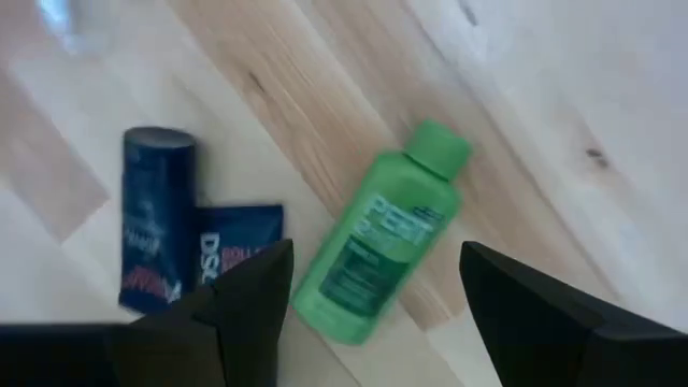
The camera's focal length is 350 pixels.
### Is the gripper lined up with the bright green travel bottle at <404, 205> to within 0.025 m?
yes

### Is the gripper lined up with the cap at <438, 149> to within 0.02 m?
no

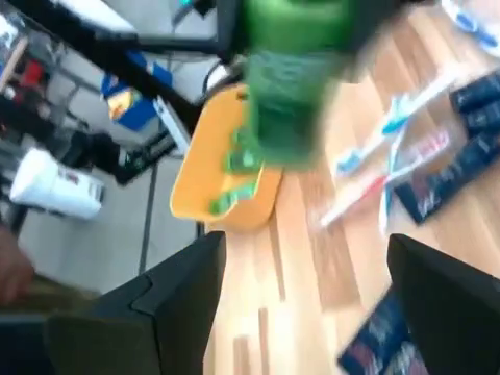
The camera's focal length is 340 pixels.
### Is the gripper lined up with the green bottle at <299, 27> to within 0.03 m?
no

